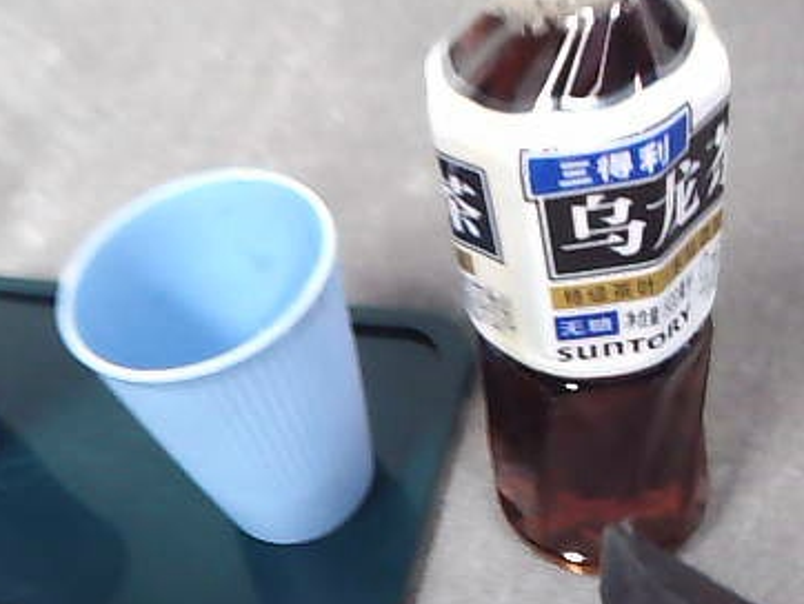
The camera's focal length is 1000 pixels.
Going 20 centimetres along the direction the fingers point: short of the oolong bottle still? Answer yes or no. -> No.
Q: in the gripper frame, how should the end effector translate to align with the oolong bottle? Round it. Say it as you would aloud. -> Right: six centimetres and up: two centimetres.
